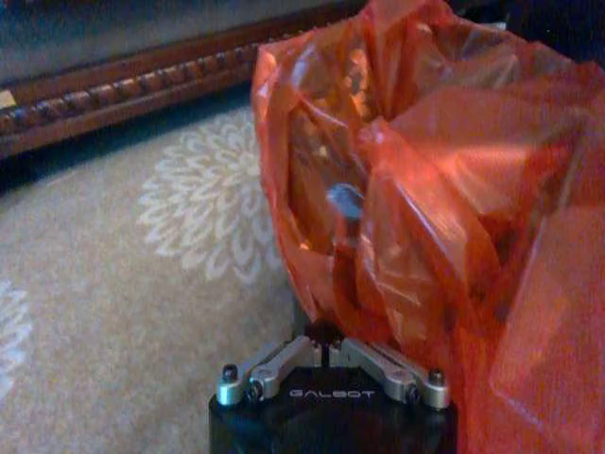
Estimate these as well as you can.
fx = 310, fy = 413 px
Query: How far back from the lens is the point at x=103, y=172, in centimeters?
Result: 63.0 cm
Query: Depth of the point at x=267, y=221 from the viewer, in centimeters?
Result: 53.7 cm
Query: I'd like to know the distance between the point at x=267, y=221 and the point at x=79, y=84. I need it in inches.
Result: 15.0 in
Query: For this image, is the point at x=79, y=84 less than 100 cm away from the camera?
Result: yes
